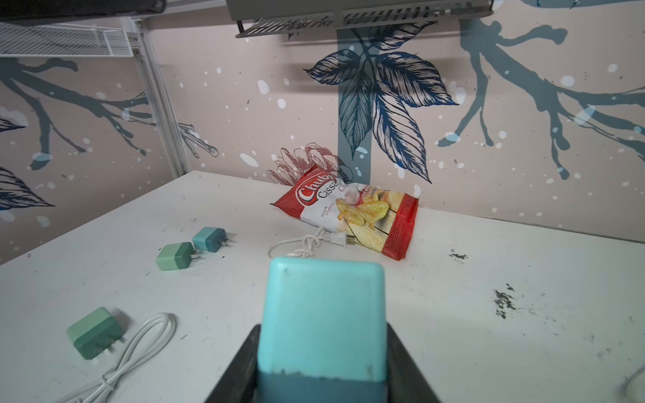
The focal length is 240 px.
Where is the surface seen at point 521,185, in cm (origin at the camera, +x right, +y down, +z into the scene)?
(41.0, -3.1, 49.7)

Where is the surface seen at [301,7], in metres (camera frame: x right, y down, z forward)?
(-0.032, -0.272, 0.355)

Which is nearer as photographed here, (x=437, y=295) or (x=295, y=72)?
(x=437, y=295)

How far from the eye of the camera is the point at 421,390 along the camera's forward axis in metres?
0.063

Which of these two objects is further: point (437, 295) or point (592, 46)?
point (592, 46)

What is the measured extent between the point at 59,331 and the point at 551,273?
72.4 centimetres

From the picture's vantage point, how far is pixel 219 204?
602mm

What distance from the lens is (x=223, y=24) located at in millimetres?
575

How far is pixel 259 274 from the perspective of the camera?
1.319ft

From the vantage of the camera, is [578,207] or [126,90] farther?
[126,90]

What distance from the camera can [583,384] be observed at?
25.8 centimetres

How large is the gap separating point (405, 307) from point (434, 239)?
0.552ft

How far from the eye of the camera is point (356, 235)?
44.3 centimetres

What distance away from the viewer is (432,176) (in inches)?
21.85

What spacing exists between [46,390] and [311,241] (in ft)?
1.200

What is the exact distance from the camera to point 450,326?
0.315 m

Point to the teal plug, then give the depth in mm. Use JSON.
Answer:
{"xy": [320, 313], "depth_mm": 76}

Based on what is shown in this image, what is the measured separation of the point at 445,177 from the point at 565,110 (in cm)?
21.9
